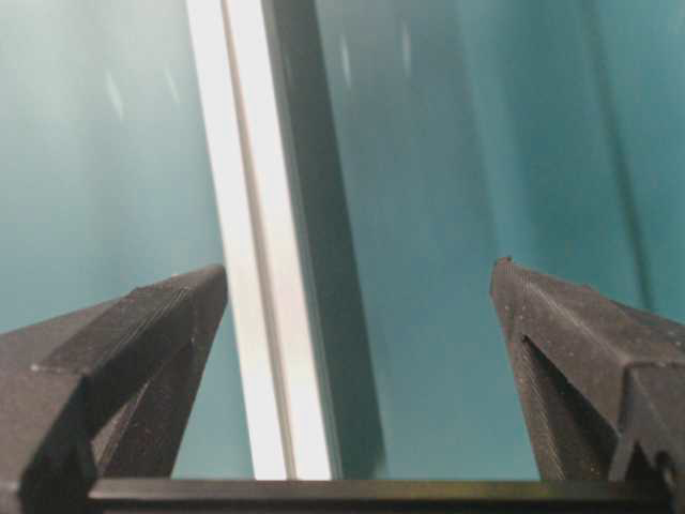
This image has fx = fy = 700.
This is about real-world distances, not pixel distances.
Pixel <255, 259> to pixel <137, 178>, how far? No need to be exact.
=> 0.07 m
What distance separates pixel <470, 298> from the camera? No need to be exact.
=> 0.34 m
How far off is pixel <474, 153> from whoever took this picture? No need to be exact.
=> 0.35 m
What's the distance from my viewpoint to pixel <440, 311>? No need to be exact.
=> 0.34 m
